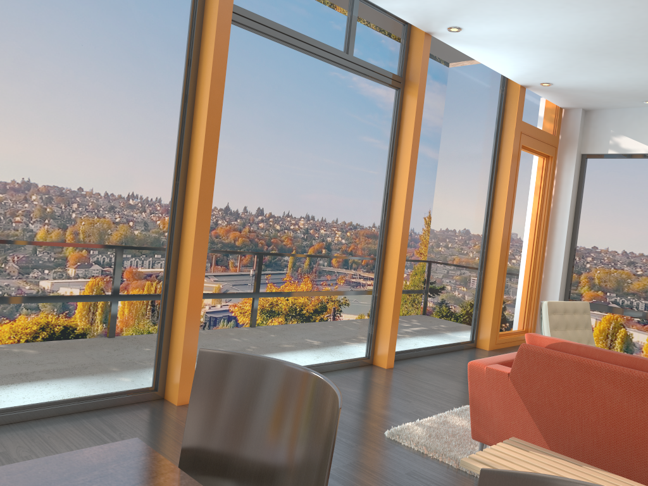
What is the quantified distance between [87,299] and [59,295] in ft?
0.56

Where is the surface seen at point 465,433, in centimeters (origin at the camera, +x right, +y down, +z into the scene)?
(93, 128, 368)

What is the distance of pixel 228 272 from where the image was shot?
4.10m

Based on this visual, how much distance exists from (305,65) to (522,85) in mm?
3272

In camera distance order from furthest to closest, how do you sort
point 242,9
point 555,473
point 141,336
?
point 242,9
point 141,336
point 555,473

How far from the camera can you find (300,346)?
471 centimetres

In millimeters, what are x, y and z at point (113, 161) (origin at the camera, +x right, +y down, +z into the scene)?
(-1282, -466, 3420)

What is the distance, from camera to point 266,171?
14.0 ft

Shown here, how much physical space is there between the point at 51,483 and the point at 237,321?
3059 millimetres

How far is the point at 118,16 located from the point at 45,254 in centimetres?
147

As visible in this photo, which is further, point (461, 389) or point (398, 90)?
point (398, 90)

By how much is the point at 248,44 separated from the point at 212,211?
4.04 ft

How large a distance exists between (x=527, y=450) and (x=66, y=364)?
259 centimetres

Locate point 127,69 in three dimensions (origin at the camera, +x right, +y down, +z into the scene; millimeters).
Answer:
(-1199, -1026, 3424)

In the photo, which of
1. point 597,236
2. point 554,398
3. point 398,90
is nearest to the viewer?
point 554,398

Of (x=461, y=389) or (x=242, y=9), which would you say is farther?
(x=461, y=389)

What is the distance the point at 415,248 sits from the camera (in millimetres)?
5732

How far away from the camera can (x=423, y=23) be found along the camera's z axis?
196 inches

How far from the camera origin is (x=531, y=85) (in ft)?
21.4

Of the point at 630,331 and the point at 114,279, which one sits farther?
the point at 630,331

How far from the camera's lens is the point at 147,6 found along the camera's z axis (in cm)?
347

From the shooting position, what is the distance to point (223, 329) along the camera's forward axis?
4127mm

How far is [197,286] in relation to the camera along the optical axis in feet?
12.1
